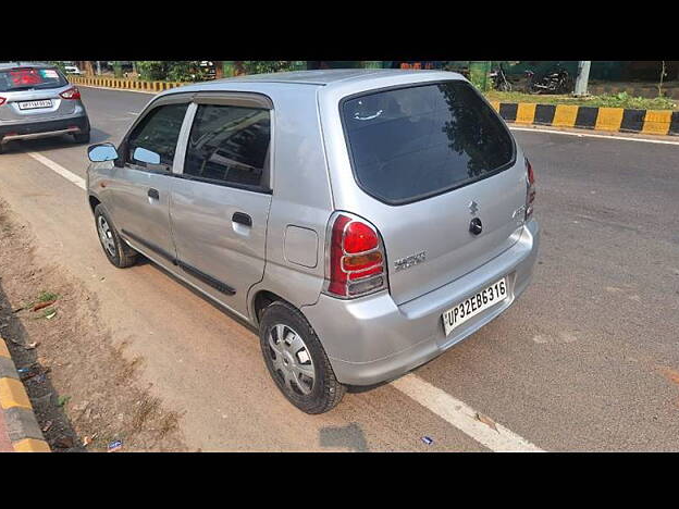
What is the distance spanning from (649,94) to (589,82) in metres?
2.81

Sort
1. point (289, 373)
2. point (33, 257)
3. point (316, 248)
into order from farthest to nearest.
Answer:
point (33, 257)
point (289, 373)
point (316, 248)

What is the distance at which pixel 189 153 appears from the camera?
10.3 ft

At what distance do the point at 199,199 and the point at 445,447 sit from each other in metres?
1.88

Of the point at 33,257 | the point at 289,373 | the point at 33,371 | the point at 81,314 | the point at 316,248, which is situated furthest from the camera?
the point at 33,257

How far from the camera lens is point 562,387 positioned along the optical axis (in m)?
2.75

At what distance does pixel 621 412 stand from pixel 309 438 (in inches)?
61.7

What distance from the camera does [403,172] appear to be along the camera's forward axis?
93.8 inches

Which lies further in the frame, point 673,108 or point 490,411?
point 673,108

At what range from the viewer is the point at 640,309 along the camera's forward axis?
11.3 ft

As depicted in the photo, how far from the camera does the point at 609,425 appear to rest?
96.8 inches

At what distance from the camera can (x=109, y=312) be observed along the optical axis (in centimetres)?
396

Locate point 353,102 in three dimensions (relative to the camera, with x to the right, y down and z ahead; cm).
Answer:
(6, -71, 240)

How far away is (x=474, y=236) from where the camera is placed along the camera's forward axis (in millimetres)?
2593

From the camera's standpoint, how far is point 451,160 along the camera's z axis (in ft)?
8.50

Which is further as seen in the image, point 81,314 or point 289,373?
point 81,314

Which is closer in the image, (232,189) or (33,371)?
(232,189)

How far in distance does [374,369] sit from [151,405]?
1380 mm

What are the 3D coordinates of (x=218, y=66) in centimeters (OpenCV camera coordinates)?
(-609, -943, 2566)

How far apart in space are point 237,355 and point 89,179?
8.07 feet

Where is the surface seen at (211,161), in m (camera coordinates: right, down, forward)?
(-0.74, -0.54, 2.96)

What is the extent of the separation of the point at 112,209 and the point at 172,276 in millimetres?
745

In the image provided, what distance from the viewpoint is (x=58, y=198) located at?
697 cm
